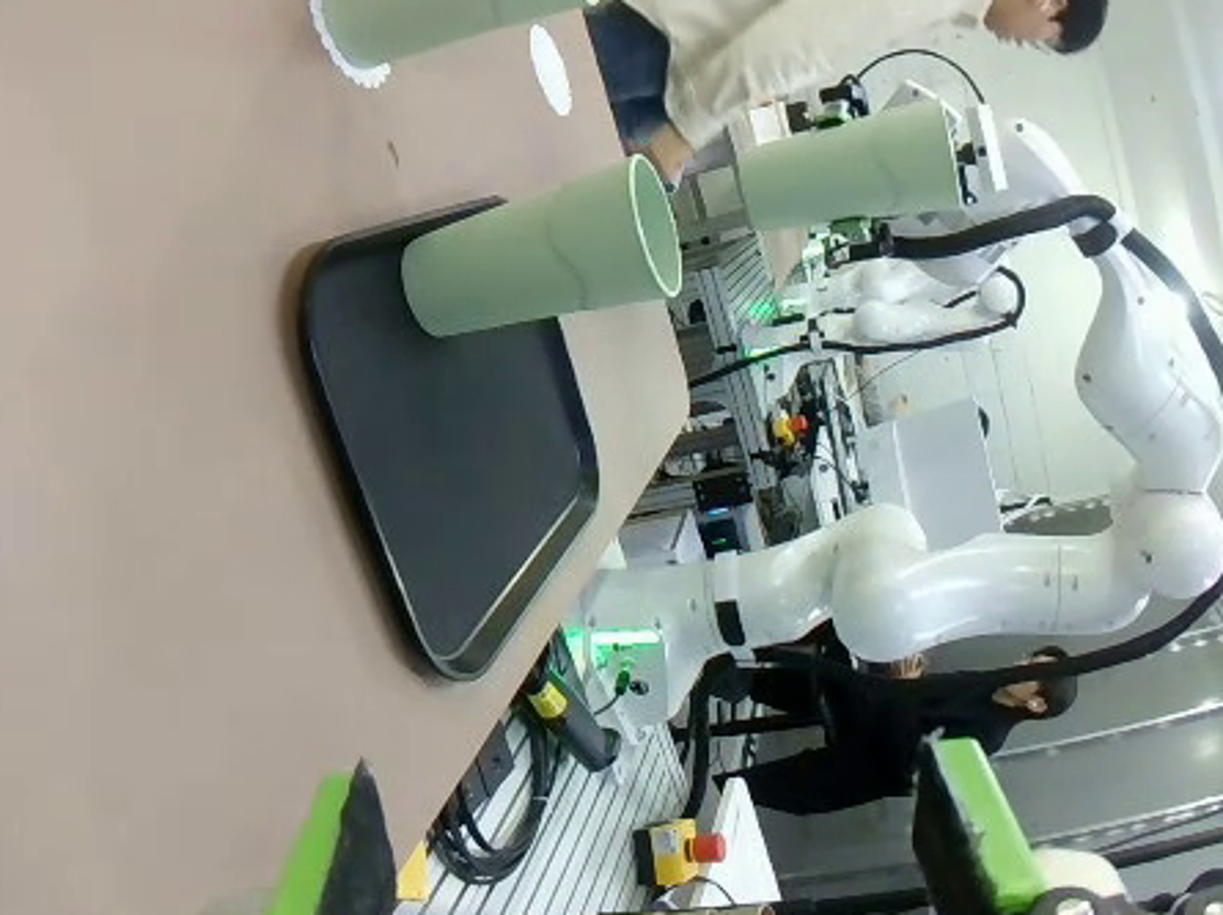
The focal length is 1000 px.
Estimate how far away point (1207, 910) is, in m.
0.086
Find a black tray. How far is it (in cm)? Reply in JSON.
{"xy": [463, 449], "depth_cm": 63.2}
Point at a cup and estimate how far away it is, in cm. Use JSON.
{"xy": [592, 243], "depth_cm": 54.9}
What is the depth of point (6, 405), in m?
0.306
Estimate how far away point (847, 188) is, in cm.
73.3
